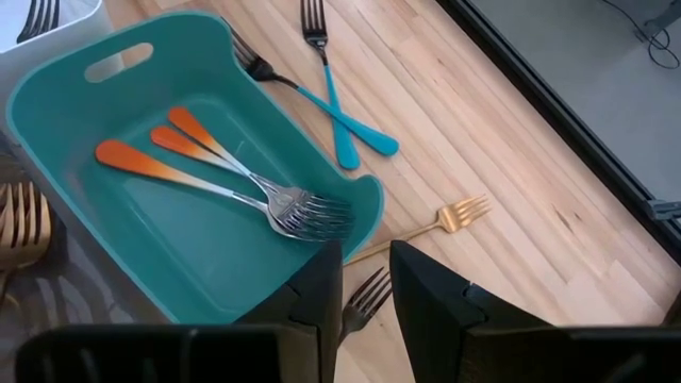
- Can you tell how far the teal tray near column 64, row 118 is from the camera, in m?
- Looks like 0.224 m.
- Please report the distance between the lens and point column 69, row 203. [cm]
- Around 17.6 cm.
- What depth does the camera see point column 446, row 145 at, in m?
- The depth is 0.354 m.
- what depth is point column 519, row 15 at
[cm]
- It's roughly 183.1 cm from the lens.
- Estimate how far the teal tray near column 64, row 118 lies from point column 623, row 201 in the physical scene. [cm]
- It's about 52.7 cm.
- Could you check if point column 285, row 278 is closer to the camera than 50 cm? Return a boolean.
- True
